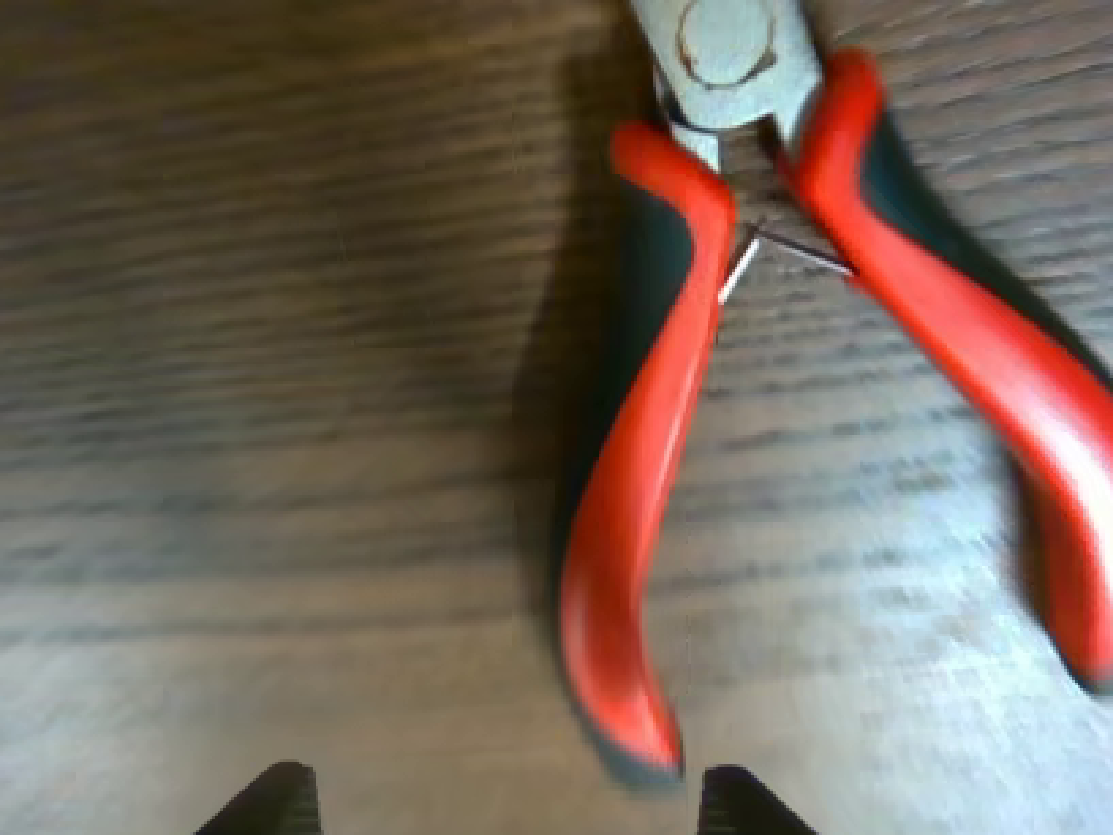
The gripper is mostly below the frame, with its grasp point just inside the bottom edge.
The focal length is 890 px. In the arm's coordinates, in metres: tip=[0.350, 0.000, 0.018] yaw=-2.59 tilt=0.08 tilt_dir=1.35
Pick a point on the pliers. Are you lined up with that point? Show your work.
Pliers: pixel (744, 77)
Where the gripper would land: (516, 645)
Offset right in the picture ≈ 0.019 m
Offset up in the picture ≈ 0.071 m
Picture right, in the arm's axes = (cos(yaw), sin(yaw)) = (cos(-2.59), sin(-2.59)) = (-0.852, -0.524)
Picture up, in the arm's axes = (-sin(yaw), cos(yaw)) = (0.524, -0.852)
Move = offset right × picture right + offset up × picture up = 0.019 × (-0.852, -0.524) + 0.071 × (0.524, -0.852) = (0.021, -0.070) m
Target = tip + move = (0.350, 0.000) + (0.021, -0.070) = (0.371, -0.070) m
Distance to move = √(0.021² + (-0.070)²) = 0.073 m
Lined up (within 0.02 m)? 0.073 ≥ 0.02, so no
